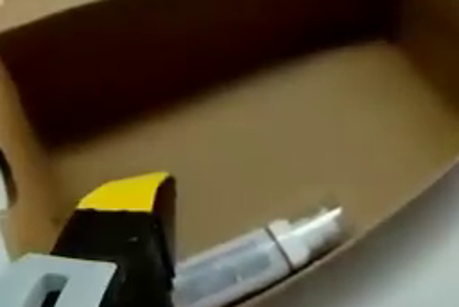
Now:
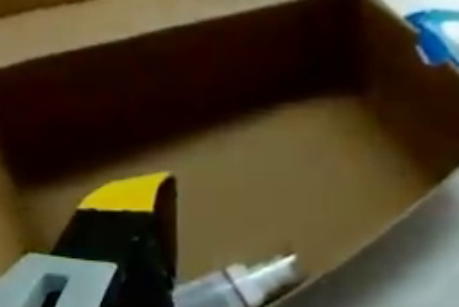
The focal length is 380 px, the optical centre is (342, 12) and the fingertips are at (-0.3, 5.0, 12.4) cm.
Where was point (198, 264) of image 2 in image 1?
[239, 222]
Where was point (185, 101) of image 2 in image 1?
[219, 52]
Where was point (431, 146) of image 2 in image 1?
out of view
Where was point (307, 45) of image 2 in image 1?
out of view
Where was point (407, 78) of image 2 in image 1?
[449, 22]
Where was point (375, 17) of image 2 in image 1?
out of view
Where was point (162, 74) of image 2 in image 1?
[194, 23]
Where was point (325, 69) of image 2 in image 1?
[363, 16]
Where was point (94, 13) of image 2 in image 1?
out of view
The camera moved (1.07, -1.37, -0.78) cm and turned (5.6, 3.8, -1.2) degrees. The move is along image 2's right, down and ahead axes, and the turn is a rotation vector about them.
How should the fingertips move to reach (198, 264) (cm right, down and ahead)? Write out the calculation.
In image 1: (239, 222)
Lens distortion: too large to triangulate
Estimated depth: about 17.3 cm
Right of the camera: about -8.4 cm
Down from the camera: about 14.6 cm
From the fingertips = (right, down, depth) - fingertips = (-8.4, 14.6, 17.3) - (-0.3, 5.0, 12.4) = (-8.1, 9.6, 4.9) cm
Between the fingers? no
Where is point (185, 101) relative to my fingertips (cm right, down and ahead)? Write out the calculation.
In image 1: (219, 52)
Lens distortion: too large to triangulate
Estimated depth: about 24.2 cm
Right of the camera: about -10.9 cm
Down from the camera: about 6.2 cm
From the fingertips = (right, down, depth) - fingertips = (-10.9, 6.2, 24.2) - (-0.3, 5.0, 12.4) = (-10.6, 1.2, 11.8) cm
Between the fingers? no
